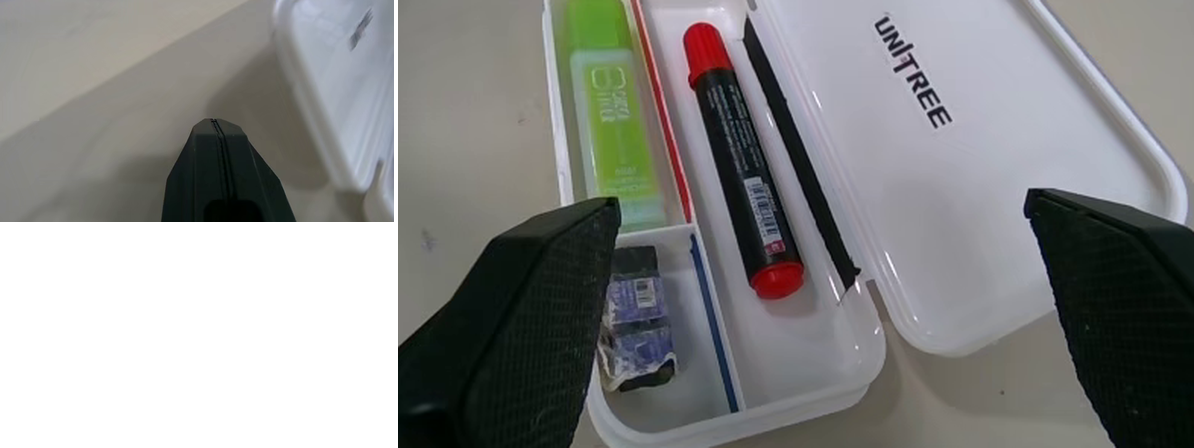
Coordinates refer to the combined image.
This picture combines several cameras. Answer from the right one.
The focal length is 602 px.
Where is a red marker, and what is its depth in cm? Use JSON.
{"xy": [741, 164], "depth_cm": 22.1}
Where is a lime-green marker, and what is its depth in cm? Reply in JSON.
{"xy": [611, 111], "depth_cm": 22.7}
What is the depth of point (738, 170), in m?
0.219
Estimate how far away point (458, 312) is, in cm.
6.4
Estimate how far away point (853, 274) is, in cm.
20.8
